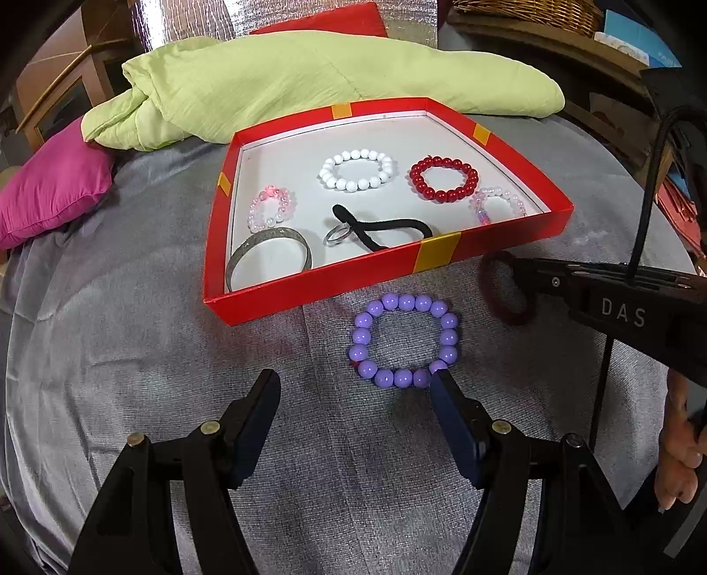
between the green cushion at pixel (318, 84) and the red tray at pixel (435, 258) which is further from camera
the green cushion
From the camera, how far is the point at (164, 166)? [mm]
336mm
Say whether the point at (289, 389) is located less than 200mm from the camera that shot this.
yes
